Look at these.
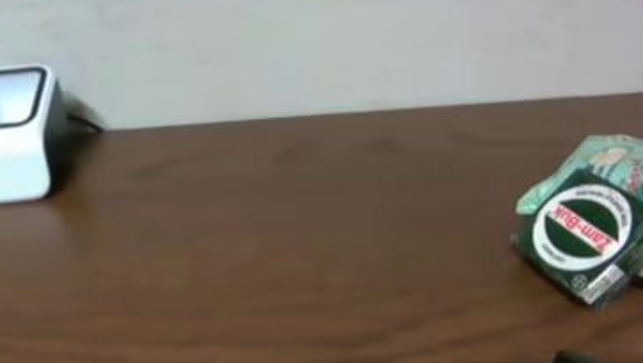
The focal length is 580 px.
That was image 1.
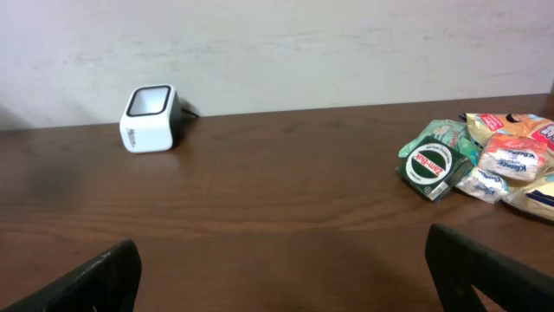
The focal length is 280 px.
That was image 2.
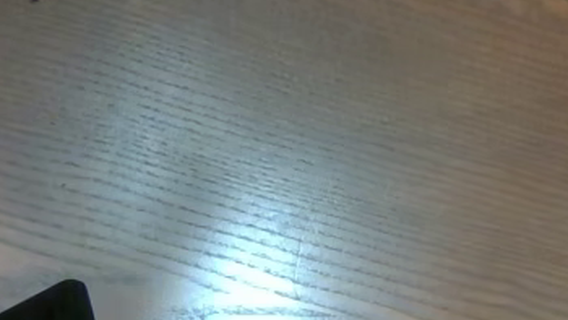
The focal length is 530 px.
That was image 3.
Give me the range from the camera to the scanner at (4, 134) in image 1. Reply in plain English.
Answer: The camera's distance to the scanner at (4, 134) in image 1 comes out to 17.8 inches.
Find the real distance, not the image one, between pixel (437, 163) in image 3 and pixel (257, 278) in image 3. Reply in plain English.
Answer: Between pixel (437, 163) in image 3 and pixel (257, 278) in image 3, the distance is 4.5 inches.
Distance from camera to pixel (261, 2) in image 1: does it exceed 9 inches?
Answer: Yes.
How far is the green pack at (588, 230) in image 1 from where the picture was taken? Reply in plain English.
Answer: The green pack at (588, 230) in image 1 lies at roughly 14.1 inches from the camera.
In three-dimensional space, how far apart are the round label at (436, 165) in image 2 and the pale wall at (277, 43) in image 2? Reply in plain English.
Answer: The distance of the round label at (436, 165) in image 2 from the pale wall at (277, 43) in image 2 is about 14.1 inches.
